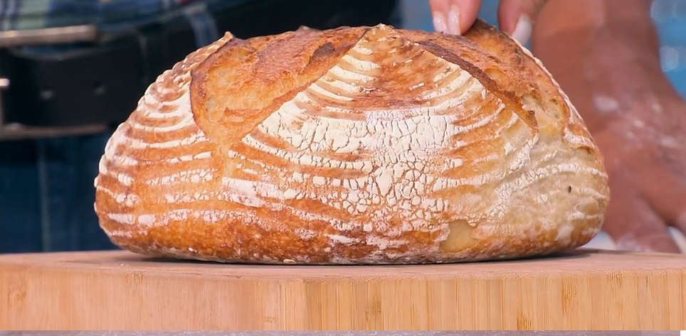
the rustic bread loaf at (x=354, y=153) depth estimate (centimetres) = 55
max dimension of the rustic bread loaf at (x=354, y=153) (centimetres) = 23
